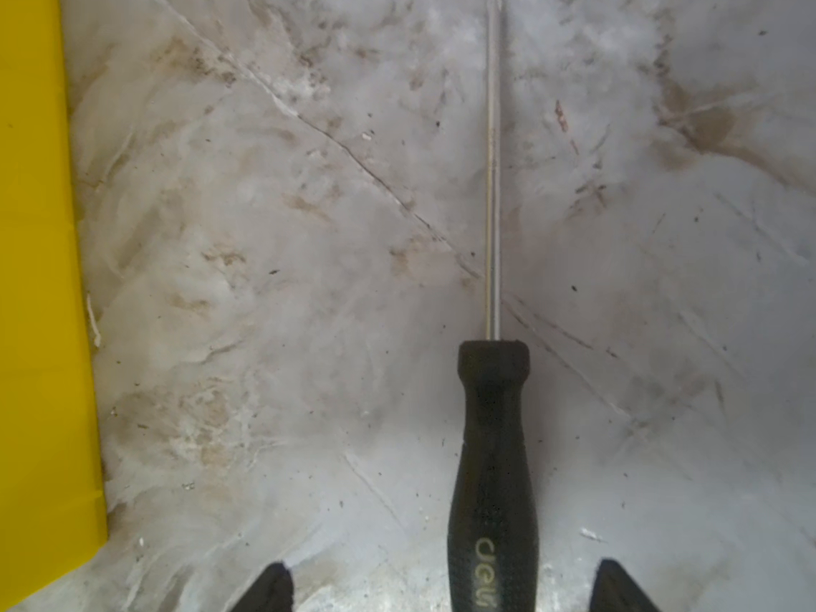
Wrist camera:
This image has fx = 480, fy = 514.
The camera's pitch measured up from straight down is 15°.
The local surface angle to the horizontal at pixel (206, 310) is 0°.
